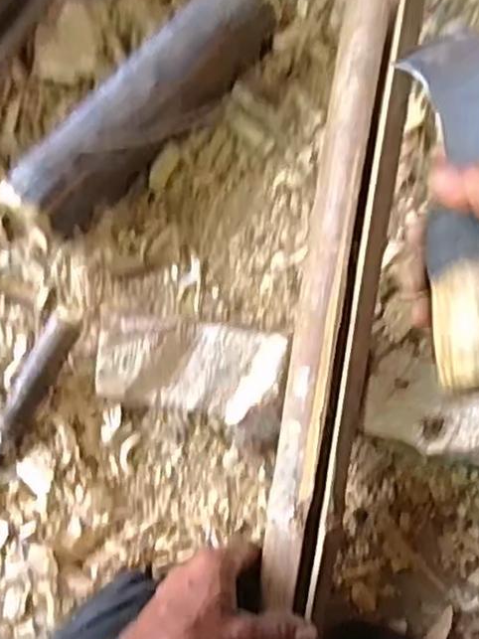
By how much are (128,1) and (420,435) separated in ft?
1.385

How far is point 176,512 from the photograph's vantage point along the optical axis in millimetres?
555

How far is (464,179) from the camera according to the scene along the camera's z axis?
35.5 centimetres

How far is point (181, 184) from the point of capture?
61.0 cm

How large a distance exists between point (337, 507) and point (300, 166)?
11.44 inches

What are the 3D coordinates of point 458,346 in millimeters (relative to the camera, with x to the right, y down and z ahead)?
(108, 14, 342)

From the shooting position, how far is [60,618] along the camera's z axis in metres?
0.529

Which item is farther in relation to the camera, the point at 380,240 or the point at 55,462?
the point at 55,462

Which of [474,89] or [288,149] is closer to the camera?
[474,89]

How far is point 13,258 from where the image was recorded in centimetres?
59.4

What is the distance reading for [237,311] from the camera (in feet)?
1.953

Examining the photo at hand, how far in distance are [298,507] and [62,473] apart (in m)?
0.189

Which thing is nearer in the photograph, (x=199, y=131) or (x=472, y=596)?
(x=472, y=596)

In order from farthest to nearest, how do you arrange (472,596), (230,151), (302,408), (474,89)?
(230,151)
(472,596)
(302,408)
(474,89)

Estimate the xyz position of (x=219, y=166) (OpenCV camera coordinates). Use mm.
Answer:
(-14, -120, 612)

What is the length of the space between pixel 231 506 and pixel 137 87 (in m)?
0.323

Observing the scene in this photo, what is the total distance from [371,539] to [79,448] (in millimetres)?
245

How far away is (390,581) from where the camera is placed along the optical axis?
540 mm

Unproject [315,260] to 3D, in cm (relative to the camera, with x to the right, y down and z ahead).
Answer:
(5.5, -3.9, 50.6)

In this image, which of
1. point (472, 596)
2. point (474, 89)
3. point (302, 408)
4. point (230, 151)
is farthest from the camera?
point (230, 151)

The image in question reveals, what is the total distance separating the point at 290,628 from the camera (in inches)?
17.84

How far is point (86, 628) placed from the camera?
0.514 m

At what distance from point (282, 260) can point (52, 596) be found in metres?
0.325
